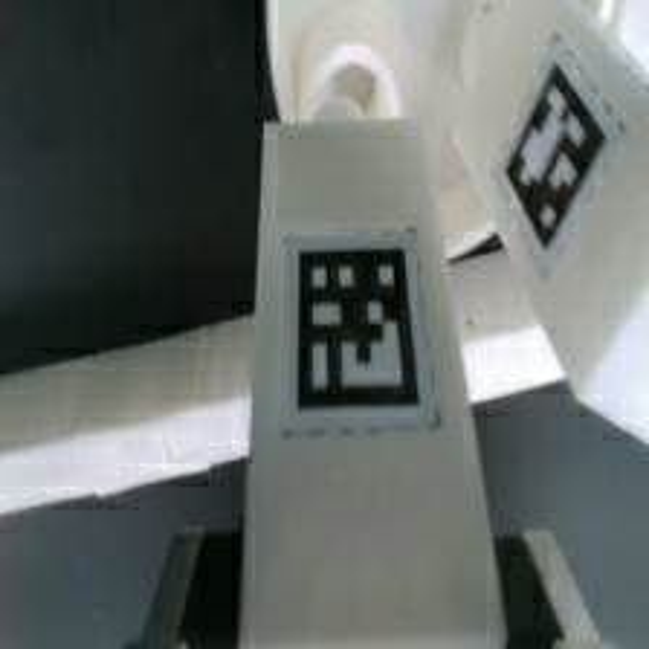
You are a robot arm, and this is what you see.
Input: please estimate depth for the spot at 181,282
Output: 7.9 inches
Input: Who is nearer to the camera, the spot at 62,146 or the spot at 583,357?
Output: The spot at 583,357
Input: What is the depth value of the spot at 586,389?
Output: 4.2 inches
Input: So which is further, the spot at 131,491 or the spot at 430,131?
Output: The spot at 131,491
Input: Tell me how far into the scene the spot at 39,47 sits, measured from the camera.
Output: 6.4 inches
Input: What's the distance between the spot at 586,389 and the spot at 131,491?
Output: 8.7 inches
